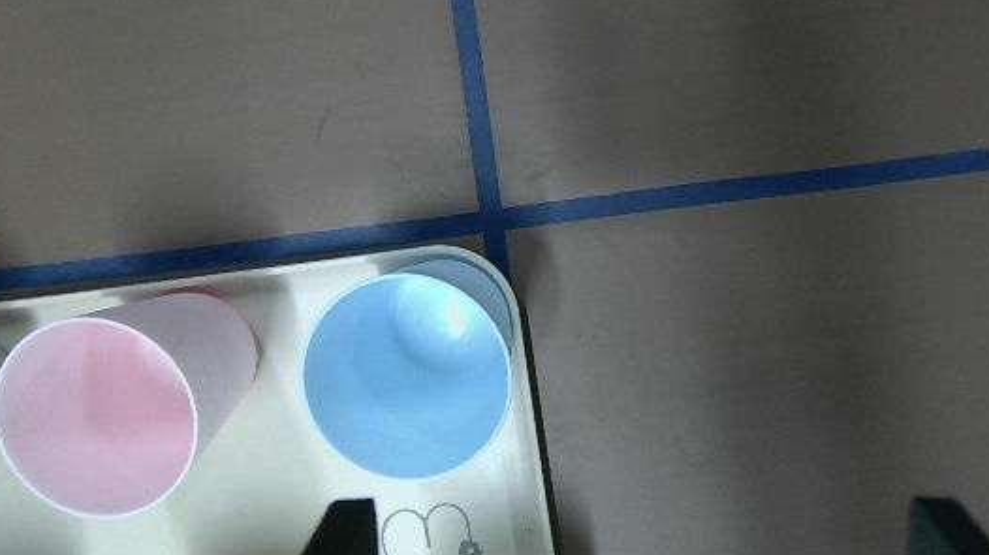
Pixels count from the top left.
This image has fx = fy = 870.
distance gripper fingertips→the blue cup at (405, 364) in cm?
24.4 cm

